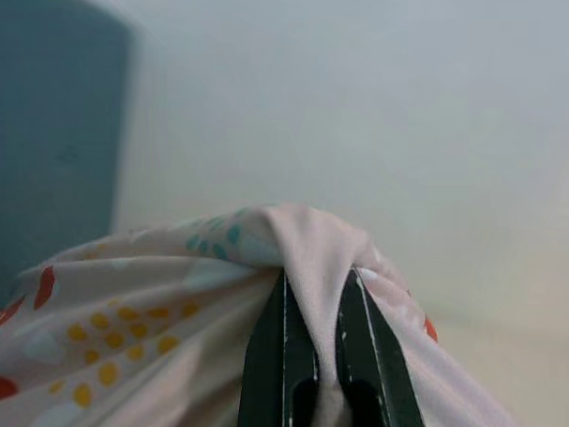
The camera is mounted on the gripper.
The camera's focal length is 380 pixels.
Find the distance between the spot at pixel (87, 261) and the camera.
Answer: Close to 154 mm.
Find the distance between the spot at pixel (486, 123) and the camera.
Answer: Close to 839 mm.
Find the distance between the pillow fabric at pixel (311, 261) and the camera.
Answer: Close to 91 mm.
